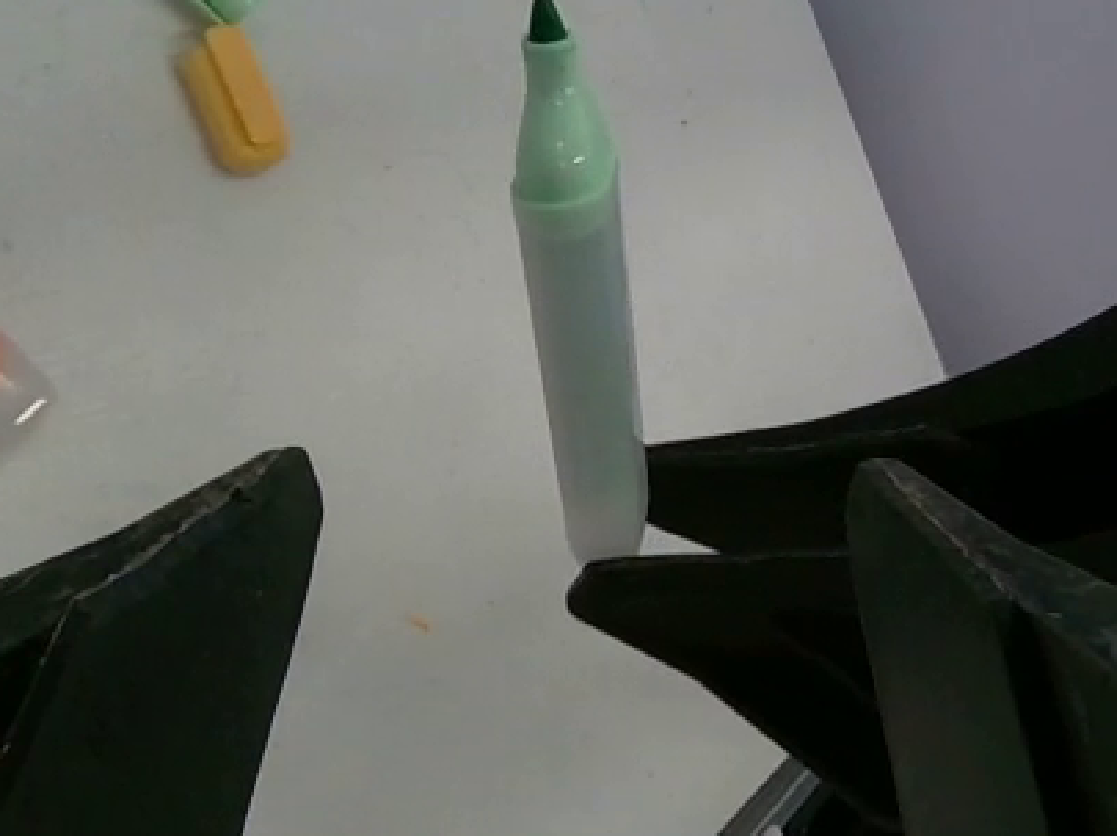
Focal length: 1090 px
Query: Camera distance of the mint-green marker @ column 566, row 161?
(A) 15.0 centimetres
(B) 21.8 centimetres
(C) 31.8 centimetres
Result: A
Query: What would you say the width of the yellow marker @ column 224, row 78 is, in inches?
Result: 1.0 inches
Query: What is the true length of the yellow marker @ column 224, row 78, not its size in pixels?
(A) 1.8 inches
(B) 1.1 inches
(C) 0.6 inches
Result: A
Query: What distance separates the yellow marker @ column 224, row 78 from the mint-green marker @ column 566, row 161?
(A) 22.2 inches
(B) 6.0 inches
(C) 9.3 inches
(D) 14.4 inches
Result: C
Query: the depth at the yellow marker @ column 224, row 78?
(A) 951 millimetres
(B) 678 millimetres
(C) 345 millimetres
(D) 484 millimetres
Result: C
